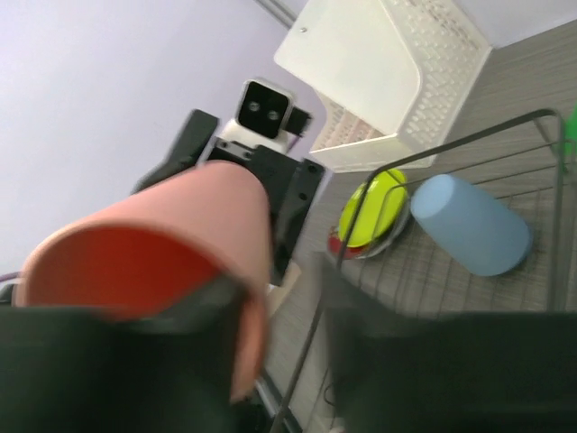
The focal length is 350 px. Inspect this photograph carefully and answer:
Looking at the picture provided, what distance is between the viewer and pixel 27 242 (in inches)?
28.02

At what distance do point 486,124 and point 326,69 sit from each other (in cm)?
26.5

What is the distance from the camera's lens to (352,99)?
1.936 feet

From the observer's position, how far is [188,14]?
76.8cm

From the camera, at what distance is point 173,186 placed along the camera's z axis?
14.3 centimetres

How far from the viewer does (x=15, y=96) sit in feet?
2.21

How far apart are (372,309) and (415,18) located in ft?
2.01

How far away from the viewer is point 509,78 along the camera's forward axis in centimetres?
53.9

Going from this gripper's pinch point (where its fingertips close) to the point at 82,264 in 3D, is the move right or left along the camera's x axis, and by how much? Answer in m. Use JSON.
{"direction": "left", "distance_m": 0.073}

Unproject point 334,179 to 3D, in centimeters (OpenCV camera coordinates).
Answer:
(11.0, -9.2, 87.9)

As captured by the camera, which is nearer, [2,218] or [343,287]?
[343,287]

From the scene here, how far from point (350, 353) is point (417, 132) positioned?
22.68 inches

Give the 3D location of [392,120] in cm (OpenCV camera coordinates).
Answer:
(17.3, -16.1, 59.2)

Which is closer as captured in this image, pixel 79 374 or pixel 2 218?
pixel 79 374

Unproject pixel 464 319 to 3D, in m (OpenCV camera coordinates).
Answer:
(0.017, 0.010, 0.034)

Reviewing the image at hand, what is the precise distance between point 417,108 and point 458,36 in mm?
150

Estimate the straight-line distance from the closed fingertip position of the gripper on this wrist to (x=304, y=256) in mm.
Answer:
651

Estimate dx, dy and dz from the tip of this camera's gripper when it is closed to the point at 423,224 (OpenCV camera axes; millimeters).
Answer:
(137, -10, 206)

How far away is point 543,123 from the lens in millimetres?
444

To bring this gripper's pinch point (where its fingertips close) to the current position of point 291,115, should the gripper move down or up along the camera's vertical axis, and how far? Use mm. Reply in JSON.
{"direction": "up", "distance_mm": 103}

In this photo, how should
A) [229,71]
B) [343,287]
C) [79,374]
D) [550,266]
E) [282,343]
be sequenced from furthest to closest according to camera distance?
[229,71], [282,343], [550,266], [343,287], [79,374]

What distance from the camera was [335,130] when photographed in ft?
2.77

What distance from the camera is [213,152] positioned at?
278mm

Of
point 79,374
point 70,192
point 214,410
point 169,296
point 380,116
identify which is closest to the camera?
point 79,374

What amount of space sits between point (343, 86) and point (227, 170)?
17.98 inches

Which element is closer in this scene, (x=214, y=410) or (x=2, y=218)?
(x=214, y=410)

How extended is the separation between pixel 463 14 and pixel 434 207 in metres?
0.44
